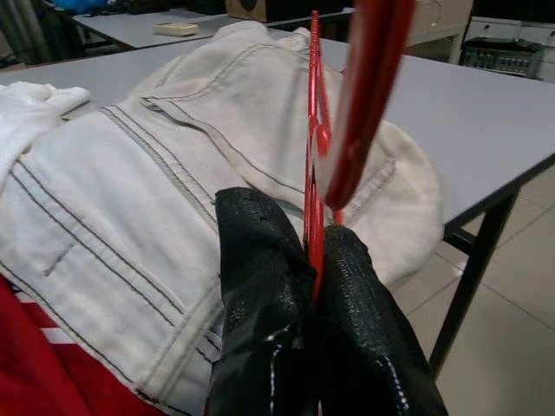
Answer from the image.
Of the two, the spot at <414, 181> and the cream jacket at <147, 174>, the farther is the spot at <414, 181>.
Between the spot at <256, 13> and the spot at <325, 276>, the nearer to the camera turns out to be the spot at <325, 276>.
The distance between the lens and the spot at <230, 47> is 0.284 metres.
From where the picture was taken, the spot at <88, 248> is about 0.150 metres away.
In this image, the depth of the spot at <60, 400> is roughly 0.127 metres.
